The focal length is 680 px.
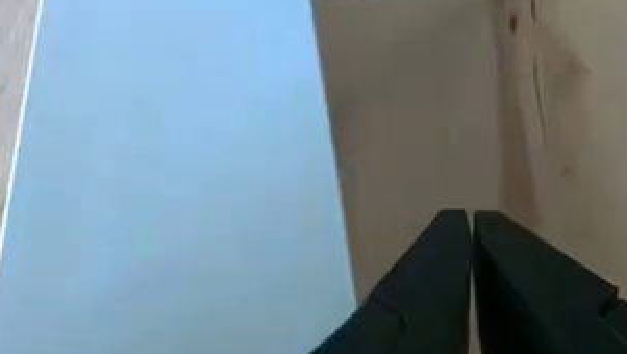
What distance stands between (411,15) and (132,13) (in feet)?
0.30

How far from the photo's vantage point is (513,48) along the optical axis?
181mm

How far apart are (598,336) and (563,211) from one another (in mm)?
98

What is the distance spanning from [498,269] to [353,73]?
101mm

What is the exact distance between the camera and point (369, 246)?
0.15 m

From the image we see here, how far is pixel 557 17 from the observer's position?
18.8 centimetres

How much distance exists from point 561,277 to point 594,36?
0.430 ft

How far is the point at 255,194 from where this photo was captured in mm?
108

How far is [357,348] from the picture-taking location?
64 millimetres

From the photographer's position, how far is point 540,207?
156 mm

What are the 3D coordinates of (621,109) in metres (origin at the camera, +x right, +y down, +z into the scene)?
(0.083, -0.018, 0.171)

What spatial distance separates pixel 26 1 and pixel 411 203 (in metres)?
0.12

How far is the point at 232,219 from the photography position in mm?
106

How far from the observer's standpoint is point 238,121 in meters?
0.11

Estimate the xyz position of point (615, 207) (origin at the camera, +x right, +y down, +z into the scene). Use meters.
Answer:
(0.073, 0.007, 0.156)

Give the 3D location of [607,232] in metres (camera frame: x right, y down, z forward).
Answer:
(0.069, 0.013, 0.152)

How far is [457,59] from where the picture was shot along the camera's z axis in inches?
7.04
